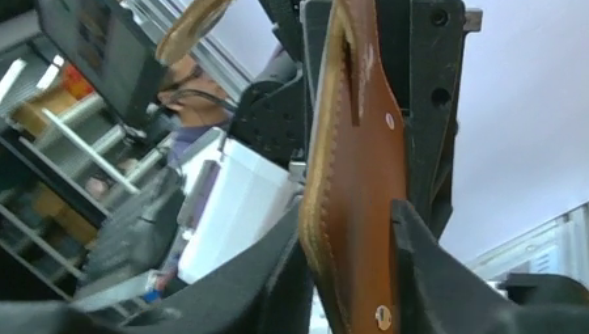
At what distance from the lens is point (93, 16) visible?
2.176 ft

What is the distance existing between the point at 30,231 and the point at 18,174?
441mm

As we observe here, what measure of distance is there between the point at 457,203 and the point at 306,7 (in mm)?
594

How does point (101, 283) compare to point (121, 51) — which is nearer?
point (121, 51)

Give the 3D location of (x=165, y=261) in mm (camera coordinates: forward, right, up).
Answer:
(604, -128, -95)

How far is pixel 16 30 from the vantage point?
4.676 m

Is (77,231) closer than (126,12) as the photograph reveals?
No

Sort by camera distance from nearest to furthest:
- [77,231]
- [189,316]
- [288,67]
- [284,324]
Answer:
1. [189,316]
2. [284,324]
3. [288,67]
4. [77,231]

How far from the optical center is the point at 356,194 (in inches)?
5.25

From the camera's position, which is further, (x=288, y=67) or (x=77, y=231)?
(x=77, y=231)

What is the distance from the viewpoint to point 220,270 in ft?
0.329

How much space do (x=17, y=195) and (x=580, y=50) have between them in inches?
186.57

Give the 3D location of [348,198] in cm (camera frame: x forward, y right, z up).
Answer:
(12.9, 1.3, -0.7)

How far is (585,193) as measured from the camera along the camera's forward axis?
2.230ft

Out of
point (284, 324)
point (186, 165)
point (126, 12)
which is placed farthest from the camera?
point (186, 165)

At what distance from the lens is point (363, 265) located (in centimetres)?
13.4

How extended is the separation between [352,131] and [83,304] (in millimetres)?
778

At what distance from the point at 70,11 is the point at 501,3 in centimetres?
51.2

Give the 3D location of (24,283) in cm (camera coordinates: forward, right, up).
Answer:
(454.4, -197.3, -85.6)

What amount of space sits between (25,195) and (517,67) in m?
4.653

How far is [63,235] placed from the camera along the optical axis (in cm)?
474.9

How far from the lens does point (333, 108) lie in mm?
123

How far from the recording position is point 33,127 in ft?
14.268
